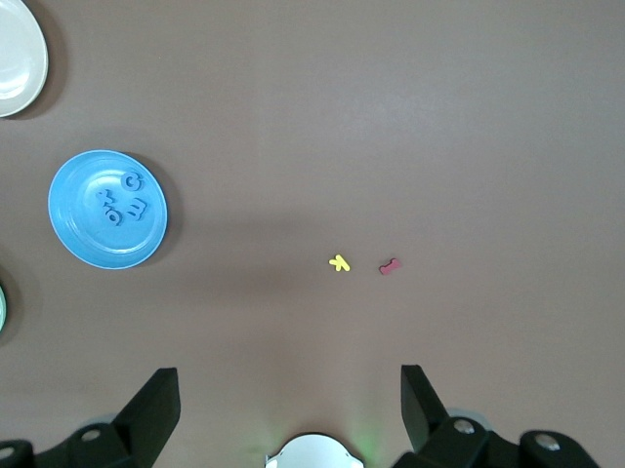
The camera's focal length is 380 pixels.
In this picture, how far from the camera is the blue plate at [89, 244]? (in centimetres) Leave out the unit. 64.0
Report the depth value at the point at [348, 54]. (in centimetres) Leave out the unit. 57.9
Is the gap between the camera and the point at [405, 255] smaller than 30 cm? nope
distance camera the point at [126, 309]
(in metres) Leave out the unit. 0.678
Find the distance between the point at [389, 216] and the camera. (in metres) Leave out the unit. 0.630
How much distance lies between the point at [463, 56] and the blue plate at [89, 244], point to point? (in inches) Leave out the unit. 26.8
